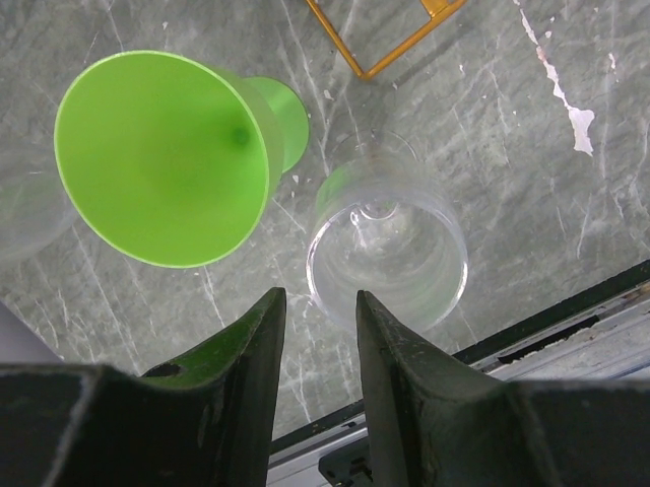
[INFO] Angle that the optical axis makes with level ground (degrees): 69 deg
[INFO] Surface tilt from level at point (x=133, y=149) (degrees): 80 deg
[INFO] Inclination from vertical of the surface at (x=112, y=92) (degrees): 13 deg
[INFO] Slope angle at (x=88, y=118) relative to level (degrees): 77 deg
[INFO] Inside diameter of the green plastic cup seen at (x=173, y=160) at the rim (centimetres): 7.7 centimetres
